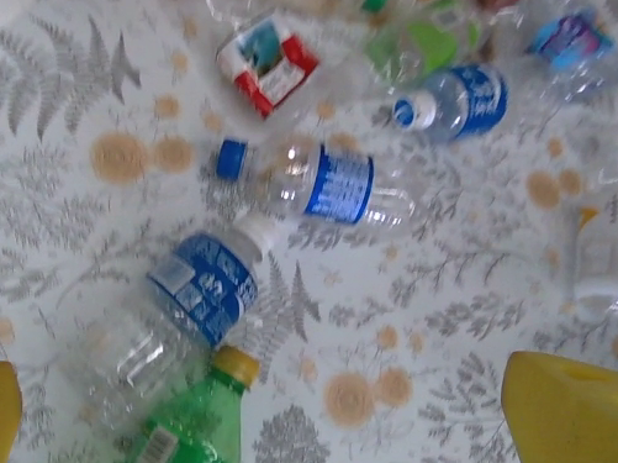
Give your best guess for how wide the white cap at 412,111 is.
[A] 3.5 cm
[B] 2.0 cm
[A] 3.5 cm
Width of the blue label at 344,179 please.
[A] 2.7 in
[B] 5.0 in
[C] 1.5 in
[C] 1.5 in
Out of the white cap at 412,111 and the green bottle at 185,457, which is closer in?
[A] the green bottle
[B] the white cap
[A] the green bottle
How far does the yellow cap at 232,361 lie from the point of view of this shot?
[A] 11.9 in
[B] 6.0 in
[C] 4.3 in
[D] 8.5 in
[A] 11.9 in
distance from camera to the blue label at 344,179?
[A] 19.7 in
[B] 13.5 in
[B] 13.5 in
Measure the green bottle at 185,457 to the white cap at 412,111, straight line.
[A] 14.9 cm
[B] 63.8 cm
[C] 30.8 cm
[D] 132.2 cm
[C] 30.8 cm
